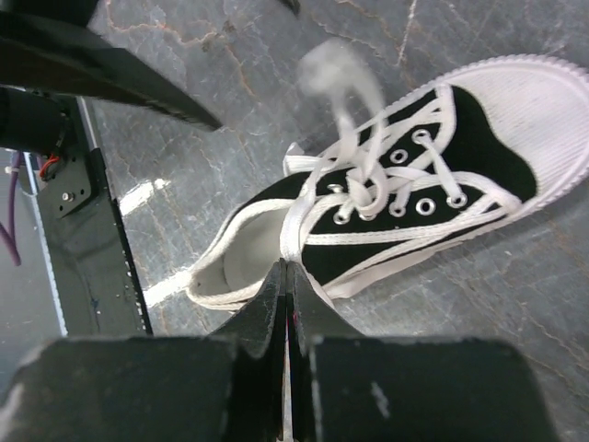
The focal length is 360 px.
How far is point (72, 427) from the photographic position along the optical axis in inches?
1.16

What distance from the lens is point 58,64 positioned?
5.17 inches

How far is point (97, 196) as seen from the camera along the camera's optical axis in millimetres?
380

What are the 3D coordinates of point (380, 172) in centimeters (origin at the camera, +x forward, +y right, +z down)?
(18.3, 4.5, -2.5)

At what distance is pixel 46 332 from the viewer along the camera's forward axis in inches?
16.28

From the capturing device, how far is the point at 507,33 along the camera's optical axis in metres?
0.214

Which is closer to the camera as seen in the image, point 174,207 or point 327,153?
point 327,153

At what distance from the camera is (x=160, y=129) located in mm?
344

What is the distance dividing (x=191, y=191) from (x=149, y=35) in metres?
0.170

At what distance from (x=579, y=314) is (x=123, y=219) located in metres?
0.372

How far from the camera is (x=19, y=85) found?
13.0 cm

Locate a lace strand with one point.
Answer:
[293,216]

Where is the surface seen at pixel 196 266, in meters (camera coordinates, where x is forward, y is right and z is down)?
(0.208, -0.056, 0.026)

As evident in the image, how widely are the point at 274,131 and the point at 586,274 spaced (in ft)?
0.726

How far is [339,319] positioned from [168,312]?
0.279m

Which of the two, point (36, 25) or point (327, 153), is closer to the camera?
point (36, 25)

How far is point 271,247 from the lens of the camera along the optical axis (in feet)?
0.791

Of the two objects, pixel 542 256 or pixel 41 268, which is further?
pixel 41 268
